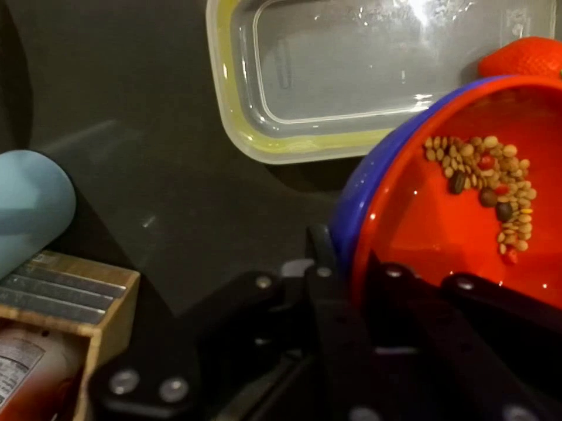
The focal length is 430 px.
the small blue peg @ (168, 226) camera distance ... Not in this picture
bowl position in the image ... (445, 216)
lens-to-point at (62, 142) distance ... 31.2 cm
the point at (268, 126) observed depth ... 30.6 cm
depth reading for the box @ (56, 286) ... 28.7 cm
